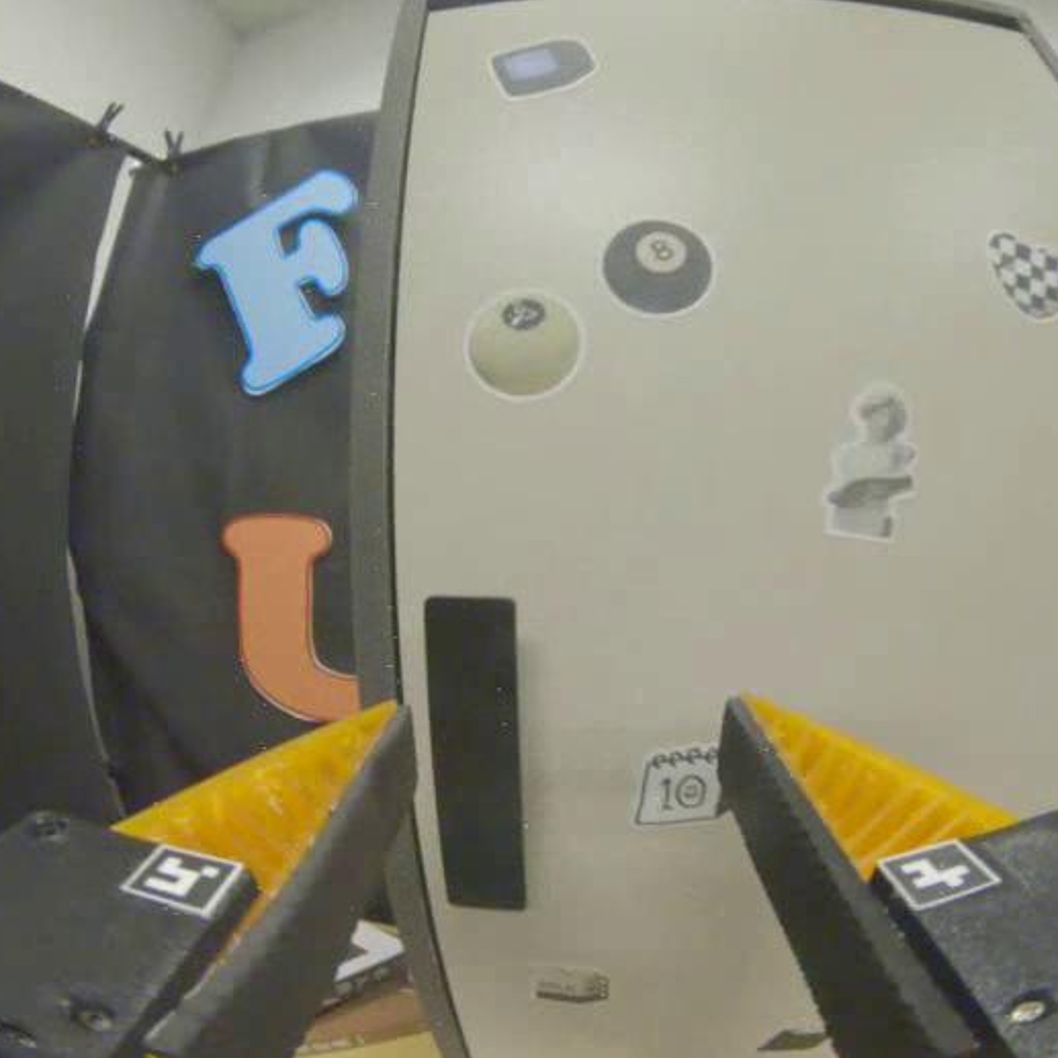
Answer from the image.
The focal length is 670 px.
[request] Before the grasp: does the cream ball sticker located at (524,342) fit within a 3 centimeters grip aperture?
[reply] No
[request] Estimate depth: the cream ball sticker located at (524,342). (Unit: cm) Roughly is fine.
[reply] Roughly 24 centimeters from the viewpoint.
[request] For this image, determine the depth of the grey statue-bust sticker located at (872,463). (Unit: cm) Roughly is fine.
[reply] Around 22 centimeters.
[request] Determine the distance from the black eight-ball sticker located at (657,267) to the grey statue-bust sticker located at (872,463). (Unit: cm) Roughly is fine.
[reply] About 12 centimeters.
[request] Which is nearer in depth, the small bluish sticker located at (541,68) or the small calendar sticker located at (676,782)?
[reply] The small calendar sticker is in front.
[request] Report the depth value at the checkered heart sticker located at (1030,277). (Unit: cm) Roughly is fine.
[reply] It's roughly 22 centimeters from the lens.
